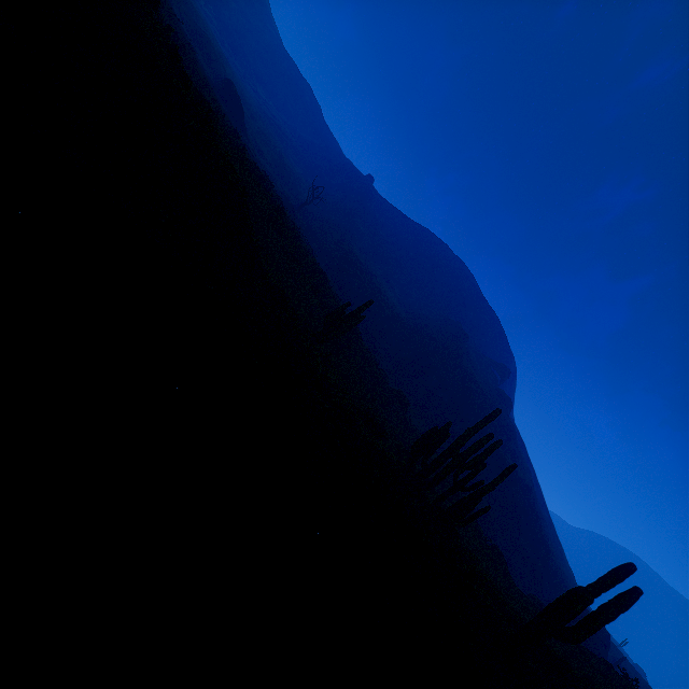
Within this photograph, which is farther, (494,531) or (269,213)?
(494,531)

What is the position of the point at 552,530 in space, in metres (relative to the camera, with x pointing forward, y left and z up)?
(59.97, -36.26, -32.33)

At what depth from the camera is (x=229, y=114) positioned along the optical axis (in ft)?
137

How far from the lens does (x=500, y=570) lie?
21.9 m

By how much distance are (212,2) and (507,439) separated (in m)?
105

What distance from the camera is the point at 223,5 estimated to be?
76.3 m

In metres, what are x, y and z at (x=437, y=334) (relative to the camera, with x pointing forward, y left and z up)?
(61.56, -16.64, 1.83)

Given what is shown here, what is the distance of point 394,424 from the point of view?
1144 inches

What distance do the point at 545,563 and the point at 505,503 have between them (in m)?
8.50

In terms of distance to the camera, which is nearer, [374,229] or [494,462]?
[494,462]

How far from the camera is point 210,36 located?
5597 cm

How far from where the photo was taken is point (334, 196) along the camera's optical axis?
2977 inches

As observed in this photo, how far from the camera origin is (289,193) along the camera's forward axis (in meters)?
61.1

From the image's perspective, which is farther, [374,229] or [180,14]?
[374,229]

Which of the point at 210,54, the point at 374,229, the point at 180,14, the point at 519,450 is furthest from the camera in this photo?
the point at 374,229

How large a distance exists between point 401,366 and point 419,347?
8.03 m

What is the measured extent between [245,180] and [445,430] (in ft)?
57.5

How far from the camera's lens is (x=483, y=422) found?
17.2 metres

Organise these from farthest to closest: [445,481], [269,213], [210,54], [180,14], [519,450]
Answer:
[519,450] > [210,54] > [180,14] > [445,481] > [269,213]

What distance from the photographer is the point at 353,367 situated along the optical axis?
91.7ft

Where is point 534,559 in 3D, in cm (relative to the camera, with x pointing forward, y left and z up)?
(3916, -2160, -2441)

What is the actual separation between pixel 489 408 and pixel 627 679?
1569 inches

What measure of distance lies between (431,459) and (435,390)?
2065cm
